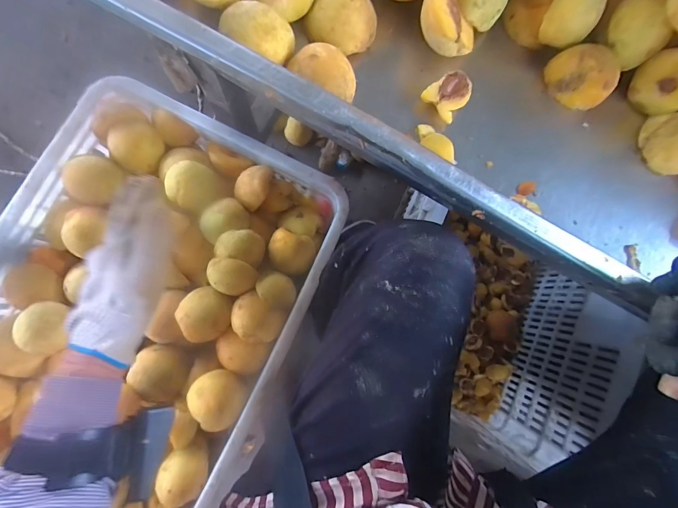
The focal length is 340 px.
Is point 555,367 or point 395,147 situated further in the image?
point 555,367

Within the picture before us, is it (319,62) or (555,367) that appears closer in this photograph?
(319,62)

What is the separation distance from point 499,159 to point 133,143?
415mm

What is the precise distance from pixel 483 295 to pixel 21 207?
0.730 m

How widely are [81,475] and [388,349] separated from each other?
0.234m

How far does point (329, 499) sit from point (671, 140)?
1.483 feet

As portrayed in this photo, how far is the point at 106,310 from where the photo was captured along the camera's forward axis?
26.5 centimetres

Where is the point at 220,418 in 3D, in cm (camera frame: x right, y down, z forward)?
(-13.7, 19.1, 39.4)

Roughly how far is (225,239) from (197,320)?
3.94 inches

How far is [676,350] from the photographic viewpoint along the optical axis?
0.246m

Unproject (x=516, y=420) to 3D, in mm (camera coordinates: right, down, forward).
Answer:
(303, 284, 578)

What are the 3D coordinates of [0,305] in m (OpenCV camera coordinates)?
(-0.409, 0.063, 0.410)

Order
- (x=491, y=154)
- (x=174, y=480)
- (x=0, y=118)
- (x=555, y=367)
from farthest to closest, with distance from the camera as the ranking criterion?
(x=0, y=118) → (x=555, y=367) → (x=174, y=480) → (x=491, y=154)

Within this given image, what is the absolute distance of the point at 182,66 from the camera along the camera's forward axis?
367mm

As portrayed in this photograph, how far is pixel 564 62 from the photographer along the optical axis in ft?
1.090

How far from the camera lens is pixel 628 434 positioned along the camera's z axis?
1.148ft

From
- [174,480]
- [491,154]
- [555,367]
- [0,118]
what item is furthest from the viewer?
[0,118]

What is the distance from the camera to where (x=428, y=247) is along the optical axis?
0.271m

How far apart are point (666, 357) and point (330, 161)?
0.590m

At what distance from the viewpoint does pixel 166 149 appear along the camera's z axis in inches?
17.44

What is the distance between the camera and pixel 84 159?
15.87 inches

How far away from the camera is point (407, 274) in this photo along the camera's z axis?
26.7 centimetres

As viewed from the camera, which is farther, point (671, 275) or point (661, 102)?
point (661, 102)
